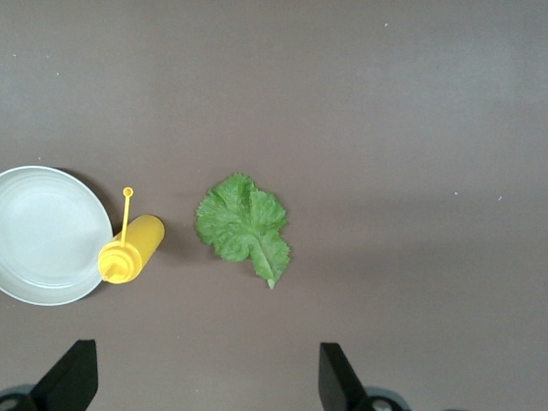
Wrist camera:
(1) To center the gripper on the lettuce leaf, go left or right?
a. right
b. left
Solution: a
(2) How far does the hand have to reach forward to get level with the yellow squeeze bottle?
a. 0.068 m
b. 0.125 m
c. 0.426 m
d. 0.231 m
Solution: d
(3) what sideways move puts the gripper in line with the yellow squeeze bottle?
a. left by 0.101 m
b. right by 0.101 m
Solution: a
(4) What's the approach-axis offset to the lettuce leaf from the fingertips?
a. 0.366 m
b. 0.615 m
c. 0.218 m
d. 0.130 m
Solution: a
